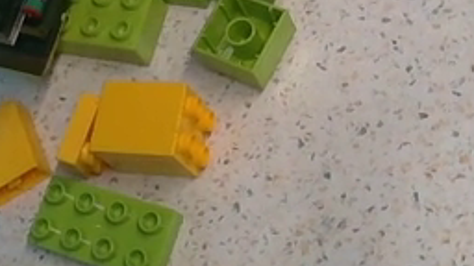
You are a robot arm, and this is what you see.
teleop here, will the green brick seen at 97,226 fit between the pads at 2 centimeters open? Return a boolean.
False
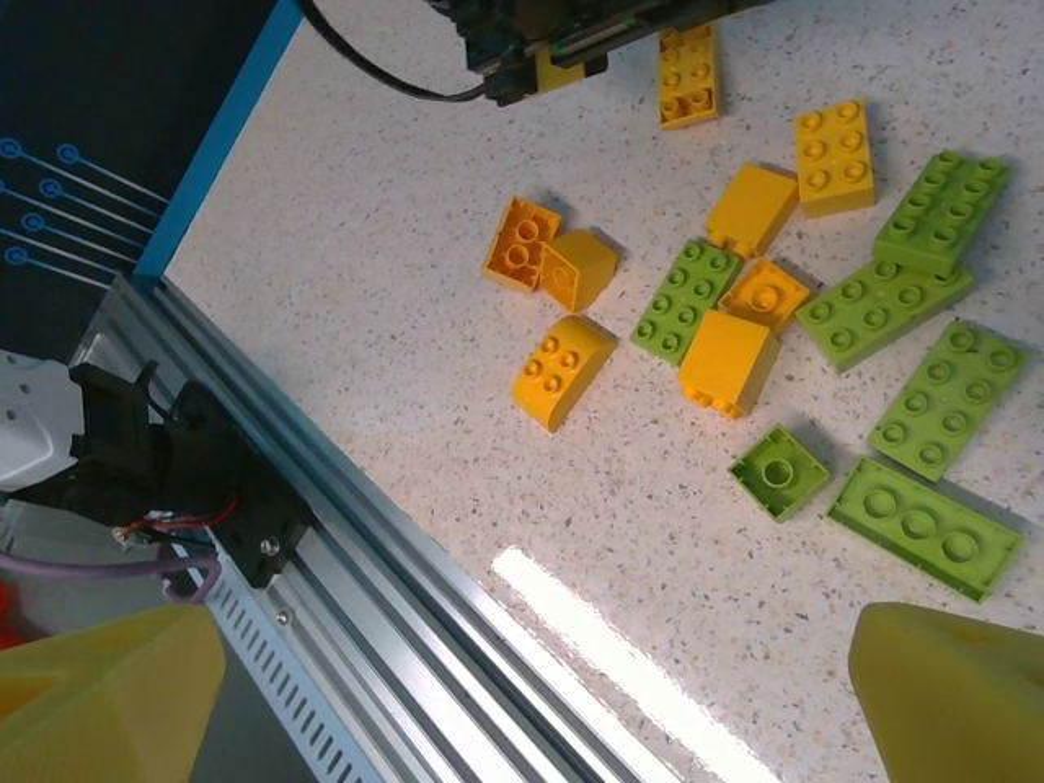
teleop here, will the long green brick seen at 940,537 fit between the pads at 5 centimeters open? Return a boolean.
True
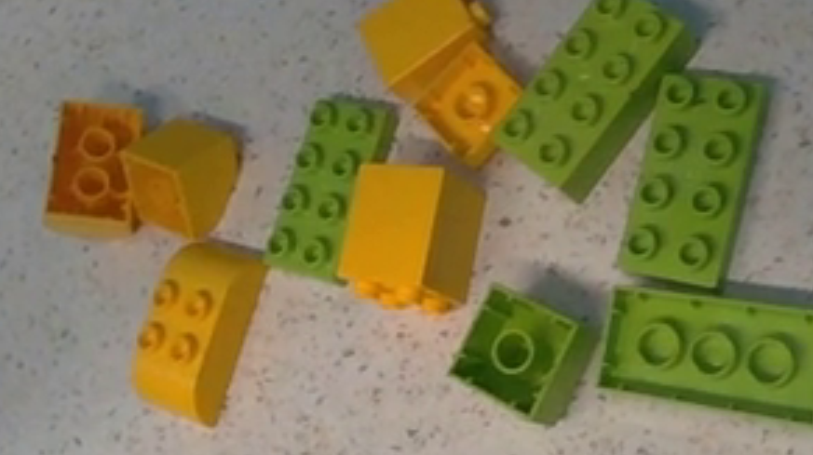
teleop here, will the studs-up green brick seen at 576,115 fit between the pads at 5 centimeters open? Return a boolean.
True
